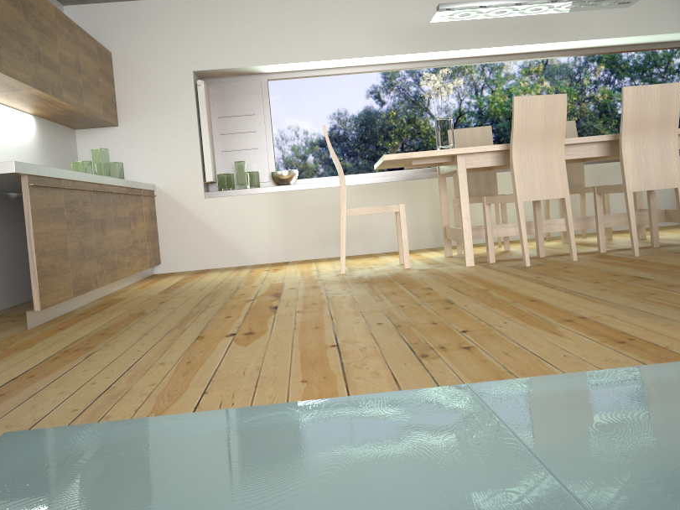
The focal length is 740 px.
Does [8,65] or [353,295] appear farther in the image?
[8,65]

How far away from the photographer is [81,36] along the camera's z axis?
565 cm

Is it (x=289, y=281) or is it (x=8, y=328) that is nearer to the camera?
(x=8, y=328)

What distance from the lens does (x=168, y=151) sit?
262 inches

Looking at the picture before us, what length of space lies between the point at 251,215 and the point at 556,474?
5.67 metres

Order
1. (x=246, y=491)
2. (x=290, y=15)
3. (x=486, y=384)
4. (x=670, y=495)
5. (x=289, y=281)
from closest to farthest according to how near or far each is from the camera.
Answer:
(x=670, y=495) → (x=246, y=491) → (x=486, y=384) → (x=289, y=281) → (x=290, y=15)

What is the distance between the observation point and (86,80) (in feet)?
18.7

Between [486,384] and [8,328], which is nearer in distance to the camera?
[486,384]

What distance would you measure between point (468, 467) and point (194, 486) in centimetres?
47

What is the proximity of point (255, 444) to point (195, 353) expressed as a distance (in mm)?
1119

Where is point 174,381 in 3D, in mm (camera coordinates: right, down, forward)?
(-478, 364, 2174)

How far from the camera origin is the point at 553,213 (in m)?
6.87

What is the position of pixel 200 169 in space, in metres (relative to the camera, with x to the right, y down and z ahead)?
(-1.25, -0.77, 6.67)

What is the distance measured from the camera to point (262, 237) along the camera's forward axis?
6.74 metres

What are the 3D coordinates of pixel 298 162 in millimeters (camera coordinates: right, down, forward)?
(-405, -894, 7136)

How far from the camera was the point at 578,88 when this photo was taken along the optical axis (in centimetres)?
724

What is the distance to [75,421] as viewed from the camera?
1826 mm

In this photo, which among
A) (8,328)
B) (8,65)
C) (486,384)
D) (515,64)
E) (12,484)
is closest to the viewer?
(12,484)

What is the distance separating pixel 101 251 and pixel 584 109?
4.86 metres

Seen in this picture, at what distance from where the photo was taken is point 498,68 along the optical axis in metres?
7.19

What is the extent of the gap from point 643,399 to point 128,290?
427 centimetres

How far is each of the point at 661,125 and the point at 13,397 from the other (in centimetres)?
385

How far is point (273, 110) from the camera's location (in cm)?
709
